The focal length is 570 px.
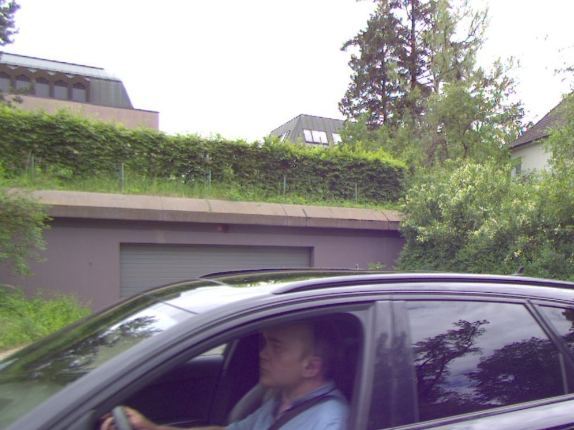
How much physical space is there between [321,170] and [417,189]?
12.8 ft

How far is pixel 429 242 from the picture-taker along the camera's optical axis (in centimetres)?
1666

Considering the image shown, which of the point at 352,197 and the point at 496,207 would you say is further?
the point at 352,197

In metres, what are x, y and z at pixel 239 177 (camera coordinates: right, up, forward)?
(-1.46, 1.12, 19.09)

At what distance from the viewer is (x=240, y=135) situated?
62.9 ft

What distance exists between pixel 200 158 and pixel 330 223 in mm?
4483

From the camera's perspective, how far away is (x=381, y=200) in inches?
794

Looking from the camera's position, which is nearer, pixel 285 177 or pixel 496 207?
pixel 496 207

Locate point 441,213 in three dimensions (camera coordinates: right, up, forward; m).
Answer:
(4.64, 0.06, 16.71)

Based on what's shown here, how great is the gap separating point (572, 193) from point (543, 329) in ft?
46.1

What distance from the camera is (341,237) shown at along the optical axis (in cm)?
1851

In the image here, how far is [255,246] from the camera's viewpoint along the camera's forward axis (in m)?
17.8

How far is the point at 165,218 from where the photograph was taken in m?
16.8

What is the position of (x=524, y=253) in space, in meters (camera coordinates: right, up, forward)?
(6.02, -0.91, 13.69)

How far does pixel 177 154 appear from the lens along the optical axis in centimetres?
1831

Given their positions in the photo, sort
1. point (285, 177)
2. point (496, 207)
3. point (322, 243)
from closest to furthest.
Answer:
point (496, 207)
point (322, 243)
point (285, 177)

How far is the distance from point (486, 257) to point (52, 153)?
1212 centimetres

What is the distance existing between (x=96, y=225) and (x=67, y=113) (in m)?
3.31

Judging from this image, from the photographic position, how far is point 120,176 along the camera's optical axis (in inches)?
695

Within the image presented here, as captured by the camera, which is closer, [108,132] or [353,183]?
[108,132]

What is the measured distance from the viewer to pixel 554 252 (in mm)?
12648

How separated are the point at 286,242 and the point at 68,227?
19.7 feet

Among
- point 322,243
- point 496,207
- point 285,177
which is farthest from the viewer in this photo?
point 285,177
